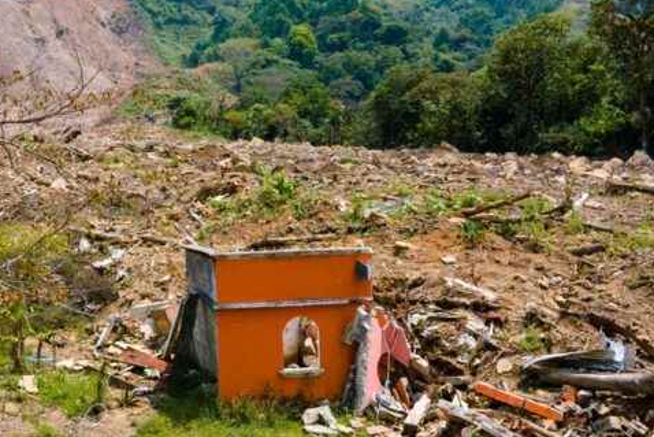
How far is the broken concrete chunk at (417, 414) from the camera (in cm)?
789.5
